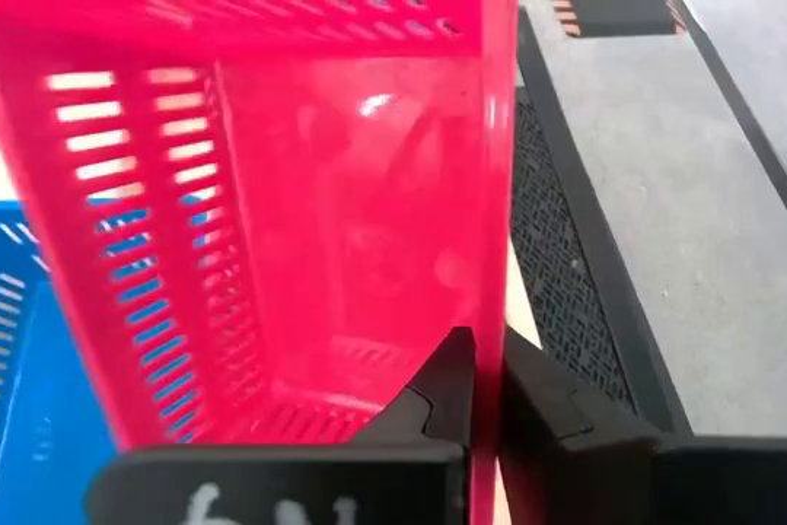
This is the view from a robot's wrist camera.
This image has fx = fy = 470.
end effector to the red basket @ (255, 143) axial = 8 cm
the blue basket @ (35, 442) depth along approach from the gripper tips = 8 cm
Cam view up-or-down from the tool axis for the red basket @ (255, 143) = up
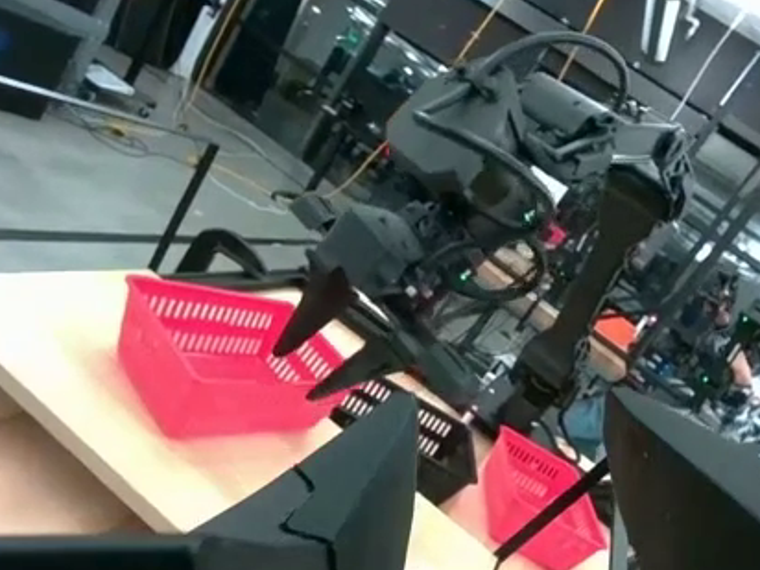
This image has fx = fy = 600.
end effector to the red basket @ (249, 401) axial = 27 cm
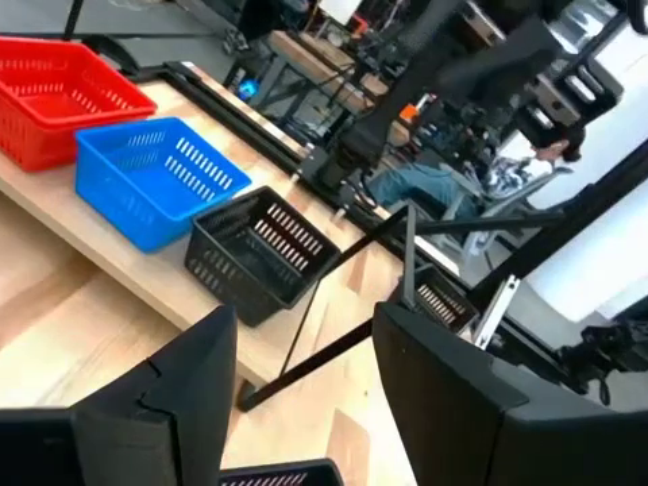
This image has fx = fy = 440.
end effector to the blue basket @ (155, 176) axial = 37 cm
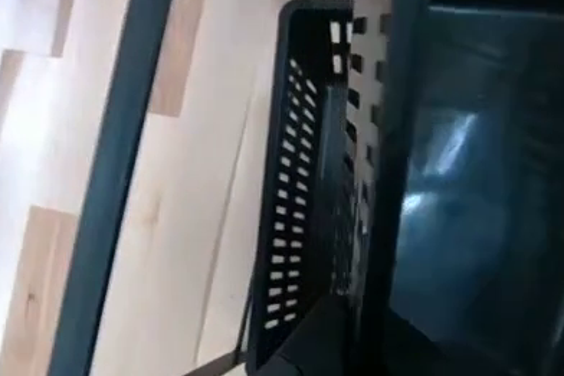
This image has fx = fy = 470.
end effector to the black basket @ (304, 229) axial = 13 cm
